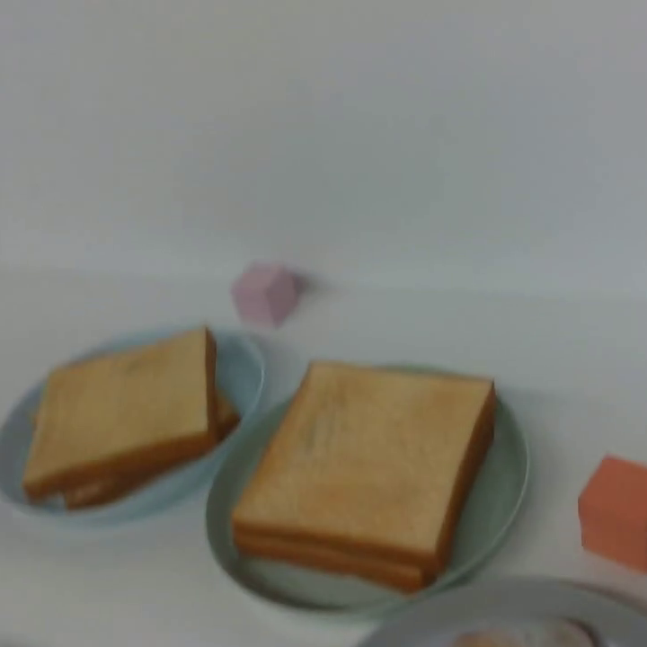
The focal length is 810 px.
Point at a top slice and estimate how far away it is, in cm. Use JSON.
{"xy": [124, 420], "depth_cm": 51.9}
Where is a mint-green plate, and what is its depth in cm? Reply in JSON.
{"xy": [304, 589], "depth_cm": 42.7}
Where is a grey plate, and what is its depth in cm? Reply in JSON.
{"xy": [480, 605], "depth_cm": 38.6}
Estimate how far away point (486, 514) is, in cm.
44.2
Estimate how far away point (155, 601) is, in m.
0.45
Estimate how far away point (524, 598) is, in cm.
38.3
